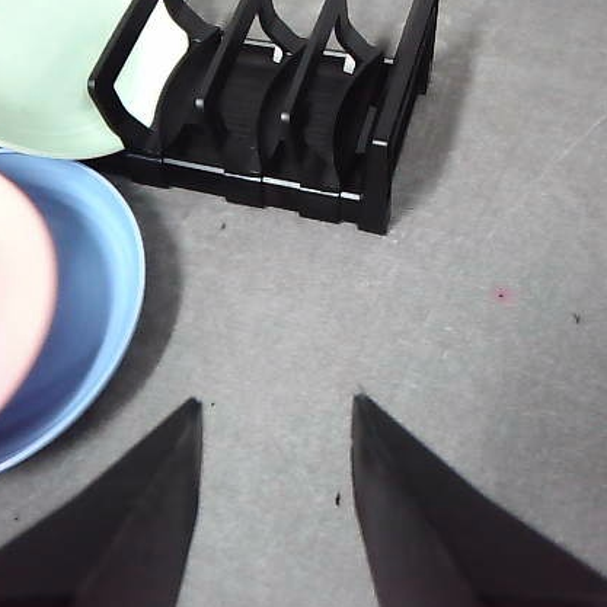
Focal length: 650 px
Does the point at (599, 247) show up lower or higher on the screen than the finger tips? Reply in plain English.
In the picture, the point at (599, 247) appears higher than the finger tips.
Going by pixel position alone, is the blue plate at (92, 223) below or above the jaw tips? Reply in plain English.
In the photo, the blue plate at (92, 223) is above the jaw tips.
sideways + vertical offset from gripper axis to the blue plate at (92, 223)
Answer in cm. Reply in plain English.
The in-plane displacement from the gripper axis to the blue plate at (92, 223) amounts to 10.5 centimeters left and 4.4 centimeters down.
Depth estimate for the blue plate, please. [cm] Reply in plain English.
In this image, the depth of the blue plate is roughly 37.7 centimeters.
